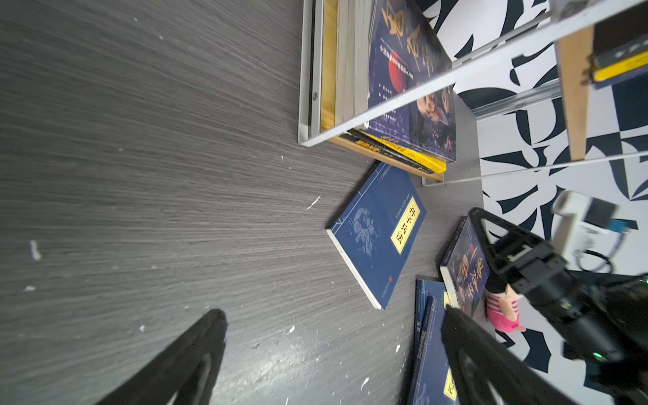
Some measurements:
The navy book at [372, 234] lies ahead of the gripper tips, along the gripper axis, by 18.3 centimetres.
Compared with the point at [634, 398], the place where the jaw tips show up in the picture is higher.
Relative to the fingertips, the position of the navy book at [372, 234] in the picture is higher.
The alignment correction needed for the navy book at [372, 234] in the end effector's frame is 5.6 centimetres to the right and 9.0 centimetres down.
